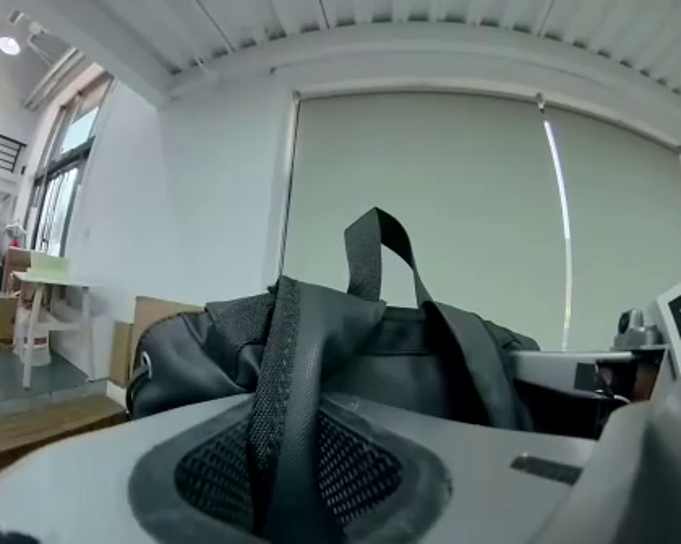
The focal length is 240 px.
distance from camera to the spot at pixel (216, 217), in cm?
The spot at pixel (216, 217) sits about 134.4 centimetres away.
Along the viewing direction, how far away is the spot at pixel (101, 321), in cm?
123.5 centimetres or so.
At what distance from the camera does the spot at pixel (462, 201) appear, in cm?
138.6 centimetres or so.
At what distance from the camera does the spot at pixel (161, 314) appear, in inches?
I'd say 51.0 inches.
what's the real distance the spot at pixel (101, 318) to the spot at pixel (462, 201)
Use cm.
~256.0 centimetres
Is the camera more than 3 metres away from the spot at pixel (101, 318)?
No.
